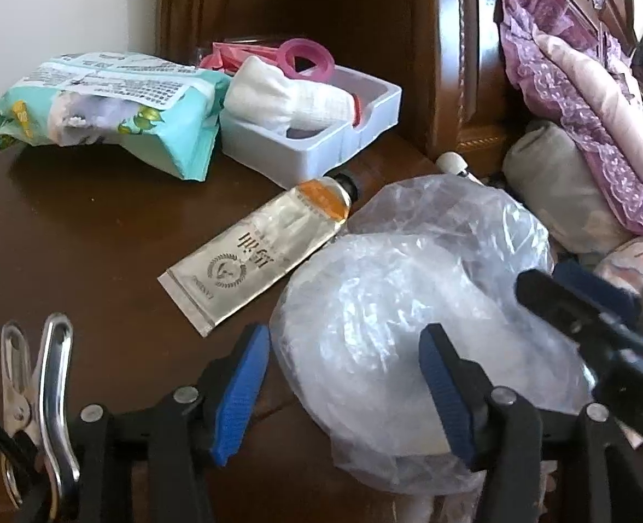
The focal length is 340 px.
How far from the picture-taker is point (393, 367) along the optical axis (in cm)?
10.9

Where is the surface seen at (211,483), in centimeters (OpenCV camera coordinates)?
(-4.0, 7.9, 9.5)

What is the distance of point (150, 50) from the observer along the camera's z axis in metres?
0.25

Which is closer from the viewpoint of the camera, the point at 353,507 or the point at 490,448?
the point at 490,448

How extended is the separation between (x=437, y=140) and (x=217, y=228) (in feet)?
0.63

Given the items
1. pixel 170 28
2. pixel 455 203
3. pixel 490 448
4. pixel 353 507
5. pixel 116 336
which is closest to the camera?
pixel 490 448

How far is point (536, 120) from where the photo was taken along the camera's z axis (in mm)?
297

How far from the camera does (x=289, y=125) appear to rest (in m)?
0.18

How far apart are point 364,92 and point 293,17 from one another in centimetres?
16.6

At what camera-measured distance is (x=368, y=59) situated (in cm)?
26.8

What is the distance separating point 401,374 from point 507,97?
33.3 cm

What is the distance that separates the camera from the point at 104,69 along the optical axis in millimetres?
165

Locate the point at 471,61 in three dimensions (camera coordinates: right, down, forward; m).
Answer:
(0.135, -0.181, 0.244)

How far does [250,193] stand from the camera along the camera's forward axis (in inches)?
7.30

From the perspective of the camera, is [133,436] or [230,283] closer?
[133,436]

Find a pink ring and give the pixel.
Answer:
[306, 58]

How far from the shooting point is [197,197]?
178 millimetres

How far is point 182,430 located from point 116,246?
118 mm
